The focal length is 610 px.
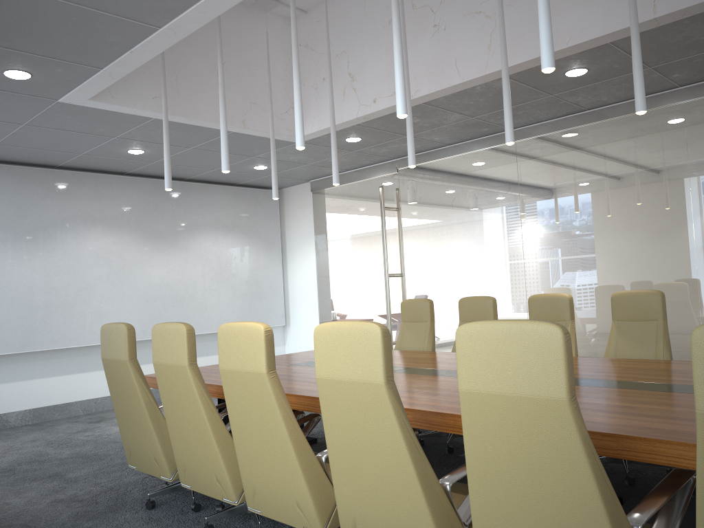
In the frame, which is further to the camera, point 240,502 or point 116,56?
point 116,56

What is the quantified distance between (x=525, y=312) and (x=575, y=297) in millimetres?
704

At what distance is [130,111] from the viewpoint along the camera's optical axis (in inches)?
245

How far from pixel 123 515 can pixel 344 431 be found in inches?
99.8

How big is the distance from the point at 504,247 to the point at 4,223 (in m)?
6.54

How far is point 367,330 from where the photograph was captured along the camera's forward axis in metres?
2.61

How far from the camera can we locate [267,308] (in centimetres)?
1085

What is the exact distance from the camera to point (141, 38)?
4546 millimetres

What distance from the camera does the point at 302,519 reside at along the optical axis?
324 centimetres

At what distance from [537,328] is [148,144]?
660 cm

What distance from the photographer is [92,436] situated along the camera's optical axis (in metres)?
7.19

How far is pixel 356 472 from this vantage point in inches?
111

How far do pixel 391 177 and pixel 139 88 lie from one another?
4.28 meters

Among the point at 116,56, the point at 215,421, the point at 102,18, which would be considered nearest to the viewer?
the point at 215,421

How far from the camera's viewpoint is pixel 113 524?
4.26 metres

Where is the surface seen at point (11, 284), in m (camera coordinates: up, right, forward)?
(-0.26, -4.43, 7.94)

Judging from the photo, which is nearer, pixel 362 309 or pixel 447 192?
pixel 447 192

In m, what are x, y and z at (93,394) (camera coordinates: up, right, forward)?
(-1.88, -3.73, 8.79)

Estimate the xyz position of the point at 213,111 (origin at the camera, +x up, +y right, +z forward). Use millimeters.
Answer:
(1696, -1543, 6791)

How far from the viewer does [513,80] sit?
5970 mm

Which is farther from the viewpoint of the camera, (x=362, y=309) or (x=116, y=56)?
(x=362, y=309)

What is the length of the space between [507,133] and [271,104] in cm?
314

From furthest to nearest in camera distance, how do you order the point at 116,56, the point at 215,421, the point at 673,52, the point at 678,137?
the point at 678,137, the point at 673,52, the point at 116,56, the point at 215,421
